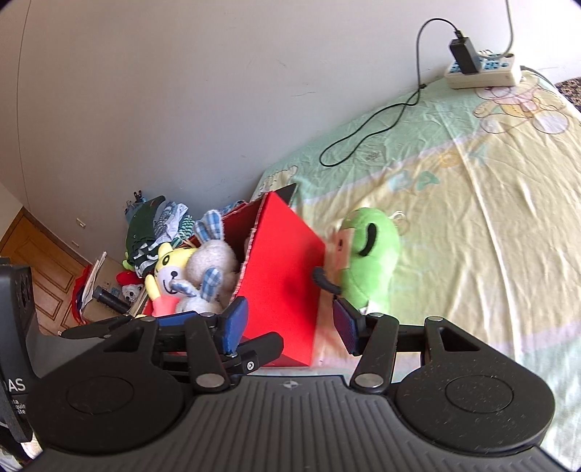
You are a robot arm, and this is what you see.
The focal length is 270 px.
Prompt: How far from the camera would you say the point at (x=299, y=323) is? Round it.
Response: 0.31 m

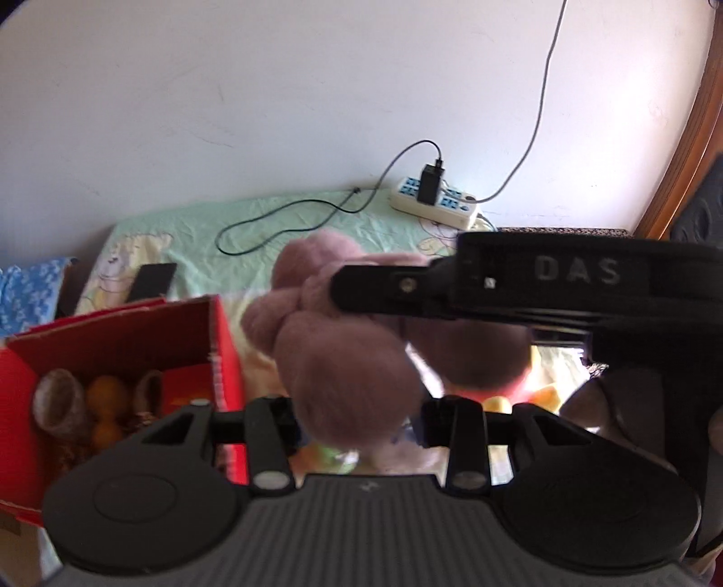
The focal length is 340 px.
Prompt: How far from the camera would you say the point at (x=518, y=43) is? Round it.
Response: 0.48 m

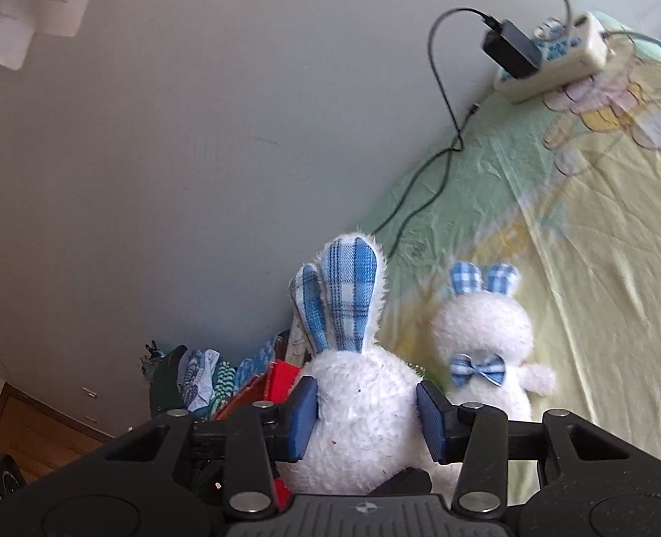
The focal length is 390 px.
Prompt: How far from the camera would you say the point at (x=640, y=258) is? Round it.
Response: 0.22 m

